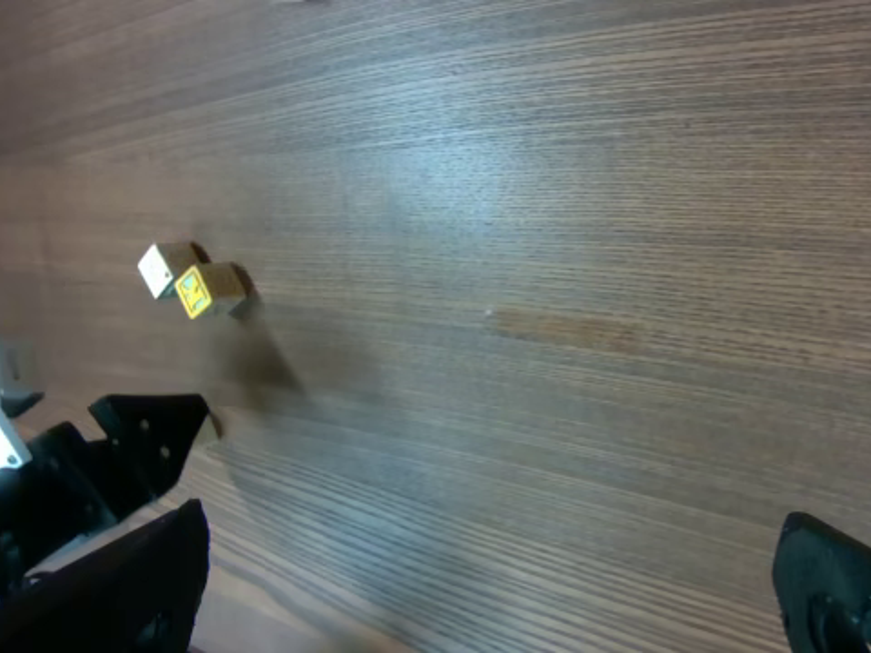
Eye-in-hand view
If you want to line up with the square yellow-faced cube at (209, 287), is it a left or a right move? -> Left
how much further forward from the jaw tips to the square yellow-faced cube at (209, 287)
A rough figure will do. Don't use digits. -> Twelve inches
